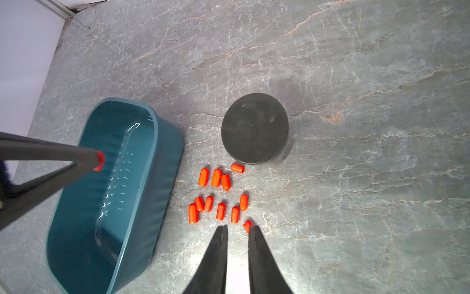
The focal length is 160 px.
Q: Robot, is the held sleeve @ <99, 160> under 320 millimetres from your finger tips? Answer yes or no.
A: yes
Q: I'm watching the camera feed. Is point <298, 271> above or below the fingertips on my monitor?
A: below
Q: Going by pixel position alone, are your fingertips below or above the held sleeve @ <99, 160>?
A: below
